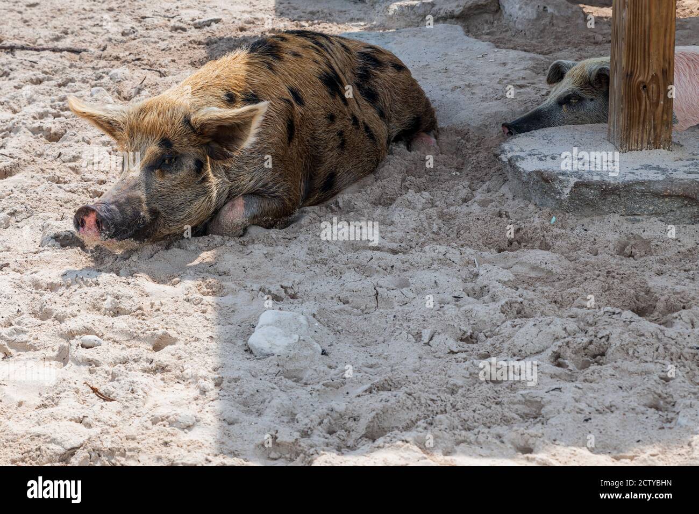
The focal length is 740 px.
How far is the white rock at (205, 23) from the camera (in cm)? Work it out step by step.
Endpoints: (192, 25), (222, 19)
Physical size: about 34.4 cm
Size in the image = sqrt((222 - 192)^2 + (25 - 19)^2) = 31 px
Distance from the camera = focal length * physical size / size in the image = 740 * 34.4 / 31 = 821.2 cm
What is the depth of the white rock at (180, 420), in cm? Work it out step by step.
Endpoints: (167, 418), (196, 423)
Physical size: about 10.9 cm
Size in the image = sqrt((196 - 167)^2 + (423 - 418)^2) = 29 px
Distance from the camera = focal length * physical size / size in the image = 740 * 10.9 / 29 = 278.1 cm
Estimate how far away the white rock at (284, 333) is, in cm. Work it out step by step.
Endpoints: (248, 347), (319, 344)
Physical size: about 32.4 cm
Size in the image = sqrt((319 - 248)^2 + (347 - 344)^2) = 71 px
Distance from the camera = focal length * physical size / size in the image = 740 * 32.4 / 71 = 337.7 cm
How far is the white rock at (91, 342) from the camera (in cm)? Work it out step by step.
Endpoints: (80, 341), (102, 341)
Physical size: about 10.1 cm
Size in the image = 102 - 80 = 22 px
Distance from the camera = focal length * physical size / size in the image = 740 * 10.1 / 22 = 339.7 cm
